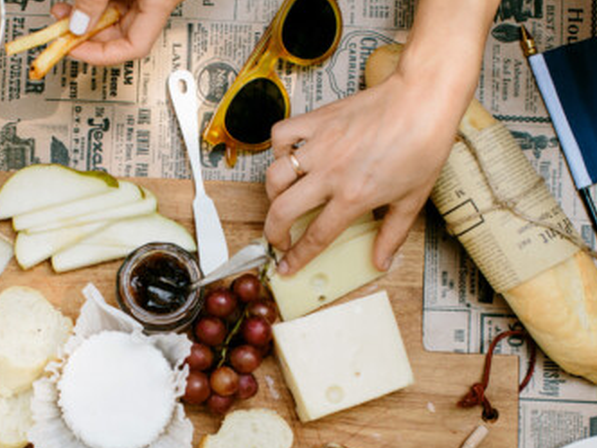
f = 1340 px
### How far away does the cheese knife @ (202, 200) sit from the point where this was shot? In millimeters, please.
962 millimeters.

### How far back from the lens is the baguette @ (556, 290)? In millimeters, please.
936 millimeters.

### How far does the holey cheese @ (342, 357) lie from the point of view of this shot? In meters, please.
0.944 meters.

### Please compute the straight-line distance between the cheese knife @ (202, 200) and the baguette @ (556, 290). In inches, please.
10.1 inches.

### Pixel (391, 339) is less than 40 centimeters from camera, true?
Nope.

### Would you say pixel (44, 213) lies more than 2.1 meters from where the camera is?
Nope.

